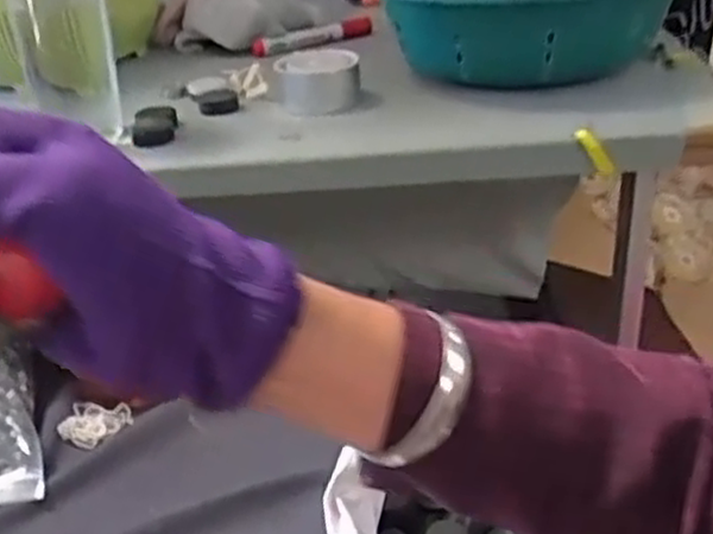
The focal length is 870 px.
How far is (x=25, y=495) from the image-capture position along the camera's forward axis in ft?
1.882

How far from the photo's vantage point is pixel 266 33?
903 millimetres

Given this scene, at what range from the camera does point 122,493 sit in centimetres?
58.9

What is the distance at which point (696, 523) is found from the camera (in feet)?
1.076

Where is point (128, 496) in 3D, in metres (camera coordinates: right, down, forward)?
(-0.159, 0.160, 0.587)

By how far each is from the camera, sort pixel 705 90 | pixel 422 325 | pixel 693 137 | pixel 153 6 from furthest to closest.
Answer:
pixel 153 6
pixel 705 90
pixel 693 137
pixel 422 325

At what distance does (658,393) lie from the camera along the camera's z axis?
337 millimetres

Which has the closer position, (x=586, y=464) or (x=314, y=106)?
(x=586, y=464)

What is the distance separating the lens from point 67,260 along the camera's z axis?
0.259 metres

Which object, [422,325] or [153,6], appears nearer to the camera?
[422,325]

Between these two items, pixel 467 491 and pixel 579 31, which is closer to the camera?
pixel 467 491

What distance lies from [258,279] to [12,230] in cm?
7.7

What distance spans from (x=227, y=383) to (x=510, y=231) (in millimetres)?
498

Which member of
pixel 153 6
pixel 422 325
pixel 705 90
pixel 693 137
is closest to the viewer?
pixel 422 325

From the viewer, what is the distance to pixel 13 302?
0.877 feet

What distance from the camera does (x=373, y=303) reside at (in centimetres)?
32.1

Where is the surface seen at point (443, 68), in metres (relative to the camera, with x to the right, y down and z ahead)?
(0.067, -0.154, 0.712)

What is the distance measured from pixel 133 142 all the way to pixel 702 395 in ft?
1.539

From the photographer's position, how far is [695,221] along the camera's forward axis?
1.451m

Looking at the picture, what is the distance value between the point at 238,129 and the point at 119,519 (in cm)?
30.9

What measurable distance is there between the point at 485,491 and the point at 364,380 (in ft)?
0.231

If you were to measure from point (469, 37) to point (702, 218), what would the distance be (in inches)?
35.55

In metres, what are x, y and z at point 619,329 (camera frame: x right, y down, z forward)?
(0.337, 0.083, 1.159)
